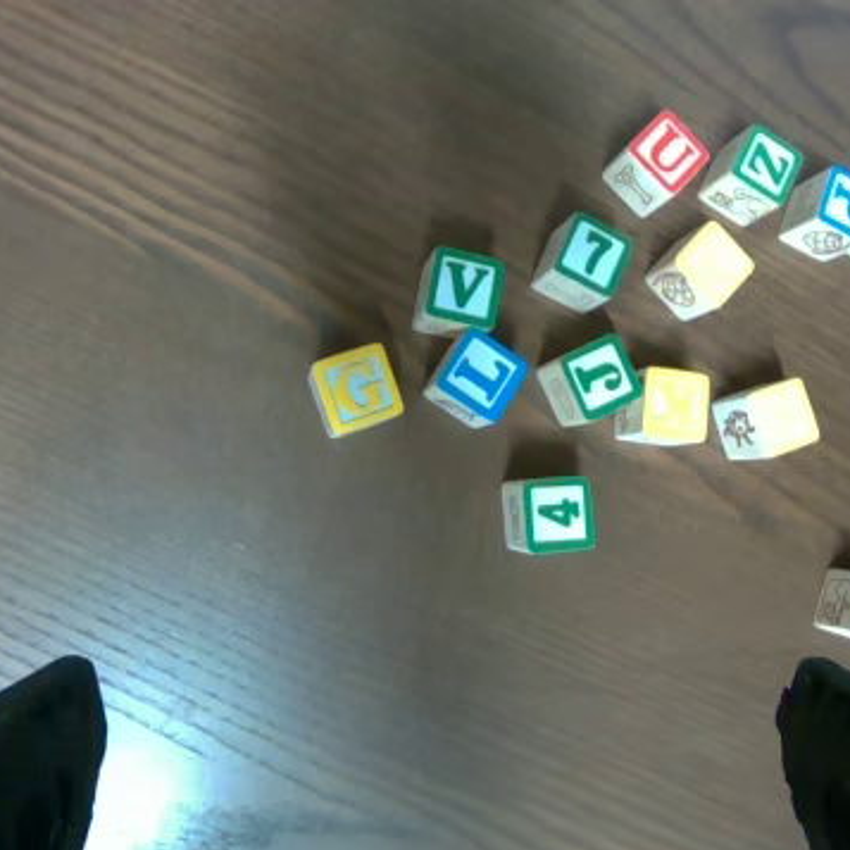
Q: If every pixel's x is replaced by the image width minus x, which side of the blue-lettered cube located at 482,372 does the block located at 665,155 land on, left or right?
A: left
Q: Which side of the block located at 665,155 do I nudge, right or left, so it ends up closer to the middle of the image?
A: right
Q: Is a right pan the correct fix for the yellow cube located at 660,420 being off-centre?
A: yes
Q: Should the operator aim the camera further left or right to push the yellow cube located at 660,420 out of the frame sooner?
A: left
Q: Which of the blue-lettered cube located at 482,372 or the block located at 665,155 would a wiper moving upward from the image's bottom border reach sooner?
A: the blue-lettered cube
